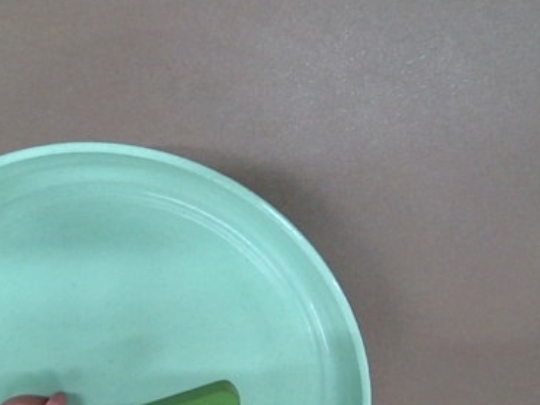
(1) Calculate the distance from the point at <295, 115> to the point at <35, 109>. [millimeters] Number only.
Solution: 97
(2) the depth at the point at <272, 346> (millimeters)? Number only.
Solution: 218
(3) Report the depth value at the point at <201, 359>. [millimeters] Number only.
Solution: 218
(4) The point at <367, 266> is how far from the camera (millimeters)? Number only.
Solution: 222
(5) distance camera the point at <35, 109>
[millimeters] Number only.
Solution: 210
